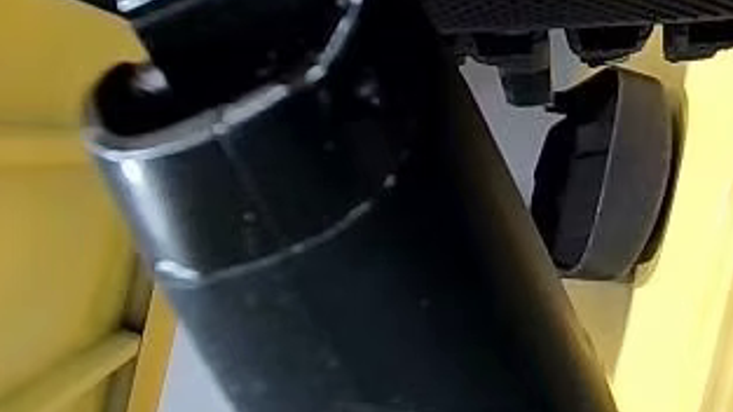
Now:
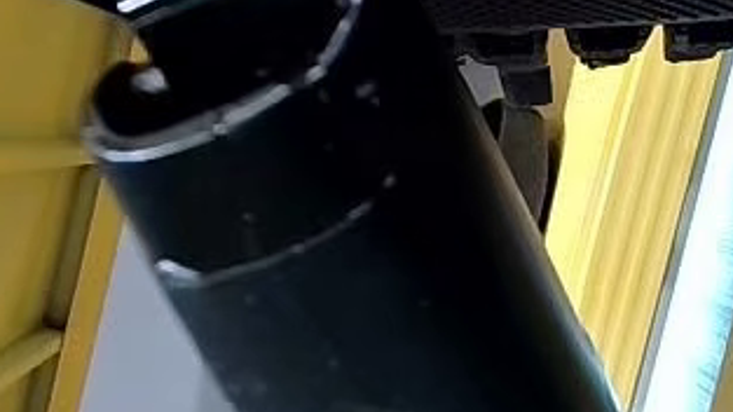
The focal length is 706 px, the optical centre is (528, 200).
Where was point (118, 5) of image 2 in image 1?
on the gripper
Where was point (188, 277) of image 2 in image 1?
on the gripper
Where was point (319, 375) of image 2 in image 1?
on the gripper
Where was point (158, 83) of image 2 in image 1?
on the gripper
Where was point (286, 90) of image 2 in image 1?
on the gripper
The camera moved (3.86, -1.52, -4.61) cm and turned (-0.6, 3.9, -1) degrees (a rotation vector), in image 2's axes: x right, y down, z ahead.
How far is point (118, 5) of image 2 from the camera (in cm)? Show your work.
Match in image 1: it moves with the camera, so can't triangulate
Estimated depth ≈ 5.9 cm
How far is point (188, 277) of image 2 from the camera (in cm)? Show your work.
Match in image 1: it moves with the camera, so can't triangulate
Estimated depth ≈ 6.1 cm
